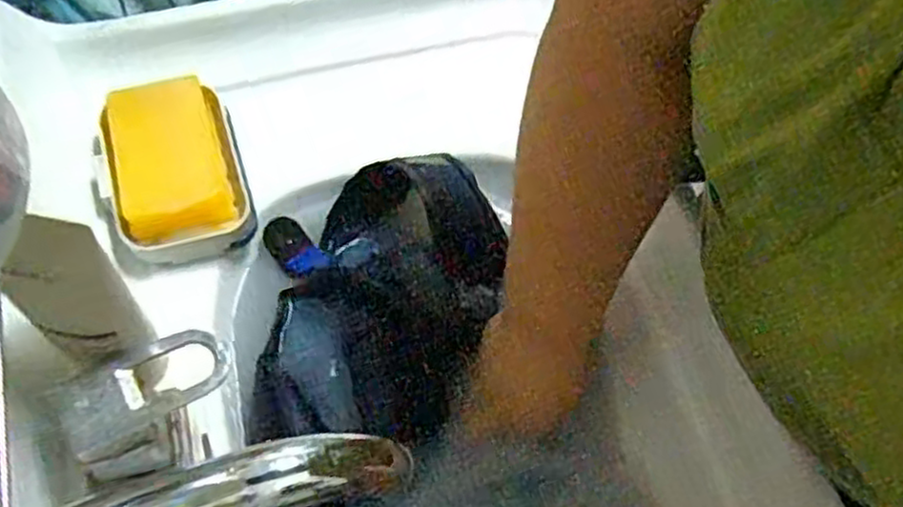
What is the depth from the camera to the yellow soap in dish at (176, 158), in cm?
50.8
